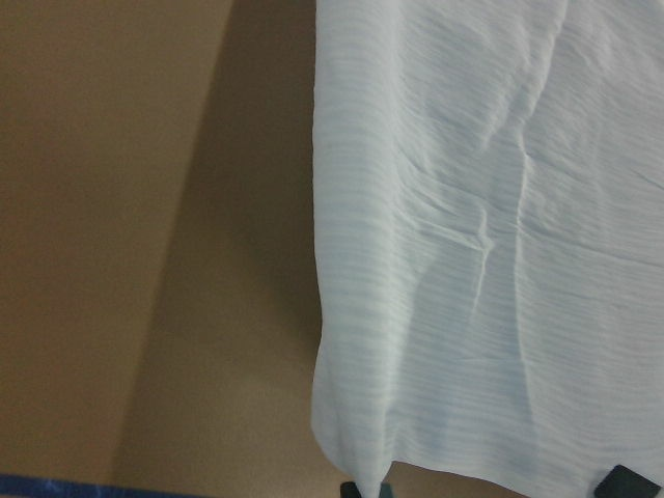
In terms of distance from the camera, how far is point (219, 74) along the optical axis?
23.2 cm

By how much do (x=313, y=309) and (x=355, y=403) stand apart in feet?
0.319

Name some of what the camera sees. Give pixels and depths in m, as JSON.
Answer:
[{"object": "cloth", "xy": [488, 258], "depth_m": 0.278}]

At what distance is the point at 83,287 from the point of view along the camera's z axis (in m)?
0.215

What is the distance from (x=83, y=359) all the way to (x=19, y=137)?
100 mm

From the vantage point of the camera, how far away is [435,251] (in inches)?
10.47

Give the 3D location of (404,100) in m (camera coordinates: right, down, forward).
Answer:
(0.039, -0.082, 0.262)

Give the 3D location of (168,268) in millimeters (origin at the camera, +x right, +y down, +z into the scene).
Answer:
(-77, 8, 226)

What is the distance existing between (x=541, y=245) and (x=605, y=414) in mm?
118

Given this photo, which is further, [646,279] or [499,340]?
[646,279]

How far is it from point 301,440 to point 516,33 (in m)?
0.260

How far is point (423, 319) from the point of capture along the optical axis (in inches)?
10.45

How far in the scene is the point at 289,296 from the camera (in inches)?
9.72

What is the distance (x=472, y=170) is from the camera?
0.276 m

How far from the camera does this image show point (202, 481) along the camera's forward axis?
233 mm

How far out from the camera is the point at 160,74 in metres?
0.223

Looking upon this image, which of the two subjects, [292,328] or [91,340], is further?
[292,328]

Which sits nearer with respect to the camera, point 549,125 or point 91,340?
point 91,340
